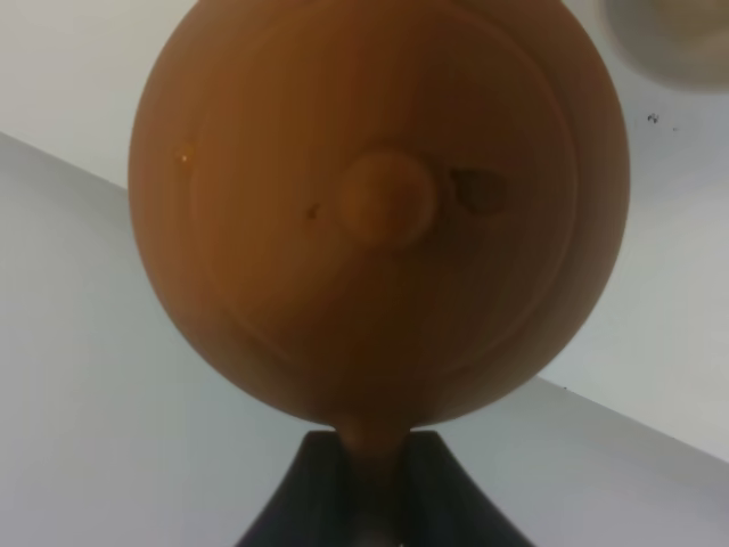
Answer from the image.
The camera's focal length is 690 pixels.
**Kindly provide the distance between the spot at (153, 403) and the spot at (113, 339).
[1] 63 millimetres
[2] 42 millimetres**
2

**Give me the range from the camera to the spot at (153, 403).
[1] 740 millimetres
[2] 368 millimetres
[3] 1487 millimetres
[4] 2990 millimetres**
2

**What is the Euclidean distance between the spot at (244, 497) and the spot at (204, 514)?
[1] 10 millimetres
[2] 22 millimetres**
2

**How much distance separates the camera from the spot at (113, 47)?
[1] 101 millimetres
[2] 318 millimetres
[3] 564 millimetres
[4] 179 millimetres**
2

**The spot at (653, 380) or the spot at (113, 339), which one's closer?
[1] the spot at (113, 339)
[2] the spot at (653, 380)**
2

